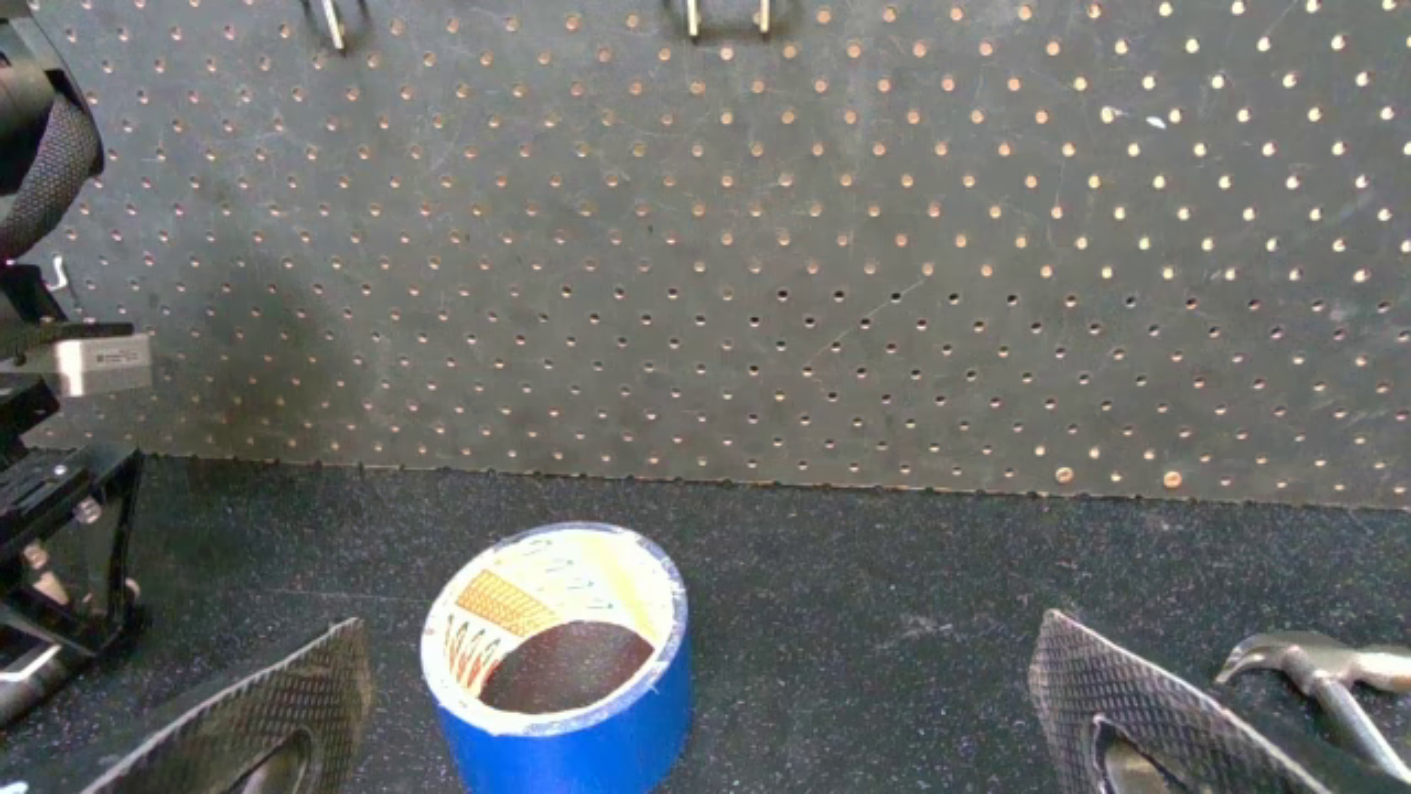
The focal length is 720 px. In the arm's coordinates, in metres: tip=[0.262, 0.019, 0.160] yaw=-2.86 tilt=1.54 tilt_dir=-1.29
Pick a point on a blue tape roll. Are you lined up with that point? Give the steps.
Blue tape roll: at (561, 658)
Spot straight below the gripper: below the image
Gap right in the image ≈ -0.061 m
Gap up in the image ≈ 0.125 m
Image right, in the arm's axes = (cos(yaw), sin(yaw)) = (cos(-2.86), sin(-2.86)) = (-0.961, -0.278)
Image up, in the arm's axes = (-sin(yaw), cos(yaw)) = (0.278, -0.961)
Move = gap right × image right + gap up × image up = -0.061 × (-0.961, -0.278) + 0.125 × (0.278, -0.961) = (0.093, -0.103) m
Target = tip + move = (0.262, 0.019) + (0.093, -0.103) = (0.355, -0.084) m
Length of the move = √(0.093² + (-0.103)²) = 0.139 m
Lined up (within 0.02 m)? 0.139 ≥ 0.02, so no
